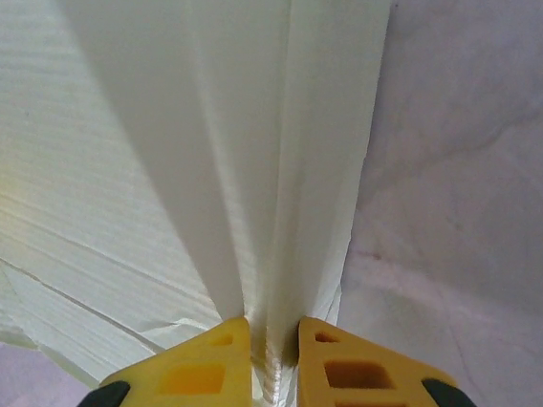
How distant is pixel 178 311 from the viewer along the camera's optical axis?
10.1cm

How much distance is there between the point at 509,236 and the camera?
0.300 feet

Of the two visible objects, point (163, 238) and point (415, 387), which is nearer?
point (415, 387)

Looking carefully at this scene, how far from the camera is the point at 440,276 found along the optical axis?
0.103 m

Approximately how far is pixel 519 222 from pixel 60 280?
0.458 feet

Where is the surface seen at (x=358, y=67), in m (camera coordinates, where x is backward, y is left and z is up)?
(-0.084, -0.020, 0.031)

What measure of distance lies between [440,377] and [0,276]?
0.170 meters

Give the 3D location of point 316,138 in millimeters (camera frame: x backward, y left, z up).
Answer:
(-74, -9, 13)

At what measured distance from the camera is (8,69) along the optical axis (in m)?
0.116

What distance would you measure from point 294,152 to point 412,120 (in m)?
0.041

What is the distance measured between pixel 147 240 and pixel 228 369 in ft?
0.158

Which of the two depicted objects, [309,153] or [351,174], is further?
[351,174]

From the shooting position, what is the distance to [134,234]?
4.14 inches

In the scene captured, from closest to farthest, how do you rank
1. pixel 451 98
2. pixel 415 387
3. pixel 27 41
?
1. pixel 415 387
2. pixel 451 98
3. pixel 27 41

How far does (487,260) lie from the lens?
96 millimetres

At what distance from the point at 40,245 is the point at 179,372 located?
8.7cm

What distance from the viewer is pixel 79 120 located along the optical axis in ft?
0.355

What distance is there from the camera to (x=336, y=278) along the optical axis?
113 millimetres

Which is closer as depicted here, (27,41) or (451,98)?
(451,98)

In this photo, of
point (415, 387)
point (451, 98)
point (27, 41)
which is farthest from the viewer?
point (27, 41)

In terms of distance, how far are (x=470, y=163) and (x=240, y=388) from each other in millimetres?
73

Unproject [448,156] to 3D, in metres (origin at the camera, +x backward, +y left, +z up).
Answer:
(-0.093, -0.044, 0.012)

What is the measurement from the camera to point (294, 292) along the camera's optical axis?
0.081 meters
